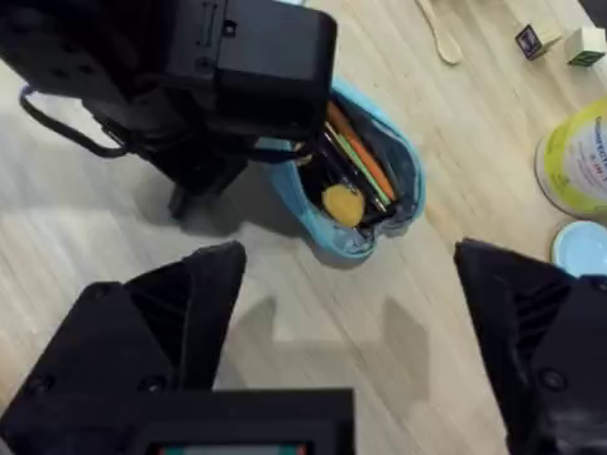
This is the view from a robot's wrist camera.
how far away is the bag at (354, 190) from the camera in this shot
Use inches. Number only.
16.7
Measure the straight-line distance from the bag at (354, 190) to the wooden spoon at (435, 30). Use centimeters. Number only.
21.5
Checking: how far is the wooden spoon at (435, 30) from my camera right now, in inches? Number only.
19.3
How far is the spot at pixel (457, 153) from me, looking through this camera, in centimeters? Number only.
47.2
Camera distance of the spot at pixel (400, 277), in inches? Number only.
17.5
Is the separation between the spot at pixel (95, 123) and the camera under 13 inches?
nope
